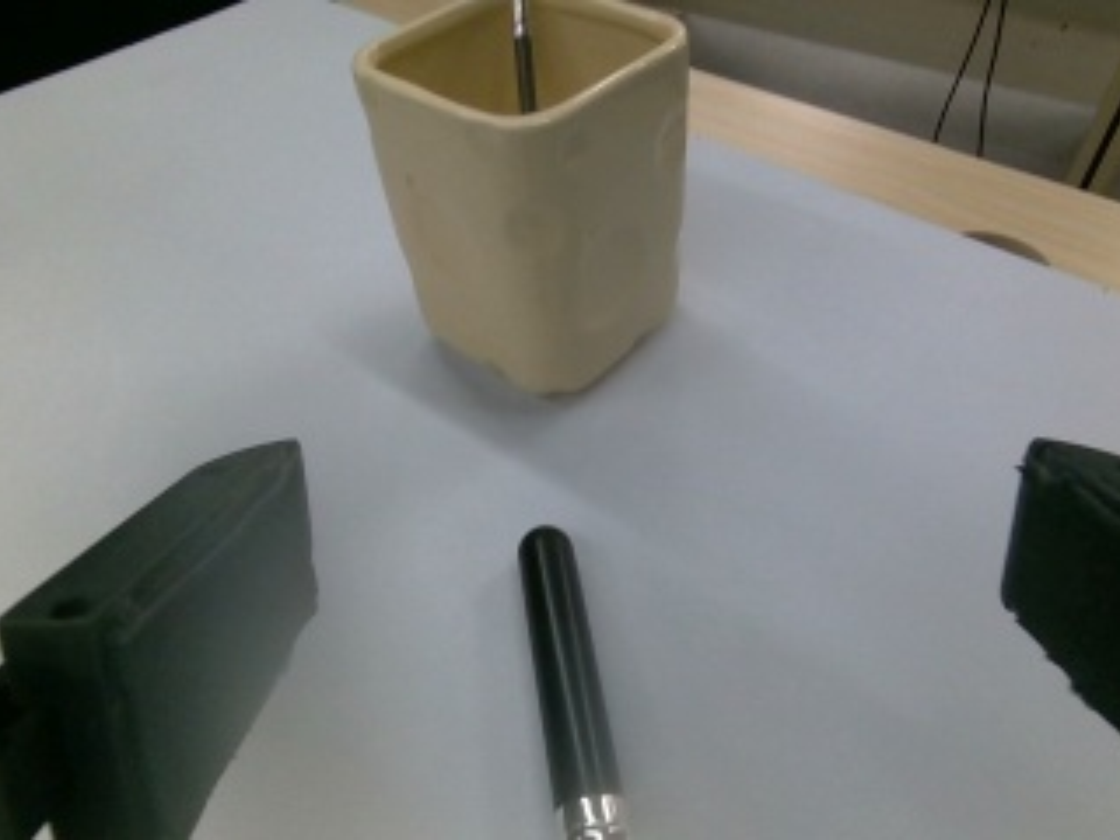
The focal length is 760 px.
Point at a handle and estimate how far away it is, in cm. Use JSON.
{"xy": [561, 666], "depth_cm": 19.4}
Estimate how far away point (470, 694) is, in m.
0.205
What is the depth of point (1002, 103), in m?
1.297
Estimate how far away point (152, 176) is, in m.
0.399
